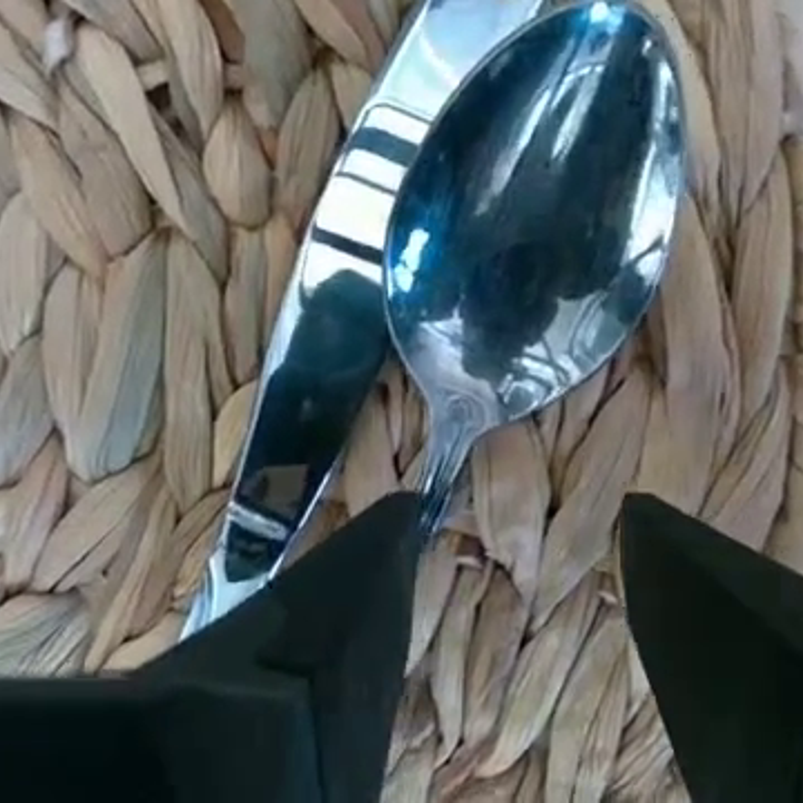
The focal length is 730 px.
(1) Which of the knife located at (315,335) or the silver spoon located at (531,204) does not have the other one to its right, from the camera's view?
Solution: The silver spoon
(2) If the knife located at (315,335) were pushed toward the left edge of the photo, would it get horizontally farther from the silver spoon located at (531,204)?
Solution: Yes
